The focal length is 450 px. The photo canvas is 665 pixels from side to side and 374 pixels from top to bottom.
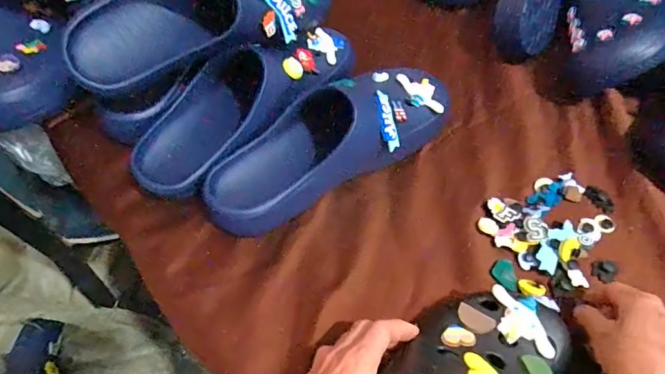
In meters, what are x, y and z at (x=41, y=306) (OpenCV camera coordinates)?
(-0.531, 0.219, 0.814)

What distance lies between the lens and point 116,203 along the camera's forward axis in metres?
0.58

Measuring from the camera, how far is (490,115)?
56.7cm

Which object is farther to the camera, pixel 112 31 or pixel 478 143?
pixel 478 143

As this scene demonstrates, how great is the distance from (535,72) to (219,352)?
520mm

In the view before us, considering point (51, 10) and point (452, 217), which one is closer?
point (452, 217)

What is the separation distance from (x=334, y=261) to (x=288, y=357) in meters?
0.10

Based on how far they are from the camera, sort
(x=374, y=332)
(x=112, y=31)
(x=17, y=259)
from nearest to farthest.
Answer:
(x=374, y=332)
(x=112, y=31)
(x=17, y=259)

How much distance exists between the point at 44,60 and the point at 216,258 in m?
0.31

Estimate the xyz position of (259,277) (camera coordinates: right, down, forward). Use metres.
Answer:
(-0.071, 0.088, 0.435)

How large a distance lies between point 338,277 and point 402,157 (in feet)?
0.52

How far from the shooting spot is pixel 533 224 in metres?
0.46

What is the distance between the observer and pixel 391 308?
1.391ft

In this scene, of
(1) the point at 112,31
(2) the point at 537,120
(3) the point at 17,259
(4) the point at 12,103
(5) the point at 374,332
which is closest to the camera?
(5) the point at 374,332

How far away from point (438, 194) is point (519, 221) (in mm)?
87

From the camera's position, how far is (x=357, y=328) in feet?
1.18

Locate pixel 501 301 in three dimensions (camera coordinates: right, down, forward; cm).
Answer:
(14.2, 9.6, 37.6)

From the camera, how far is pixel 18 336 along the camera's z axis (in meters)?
0.80

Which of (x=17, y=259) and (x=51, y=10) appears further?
(x=17, y=259)

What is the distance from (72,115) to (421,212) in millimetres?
433

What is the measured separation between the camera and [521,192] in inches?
19.61

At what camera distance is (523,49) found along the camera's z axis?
612mm

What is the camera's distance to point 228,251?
1.484 ft
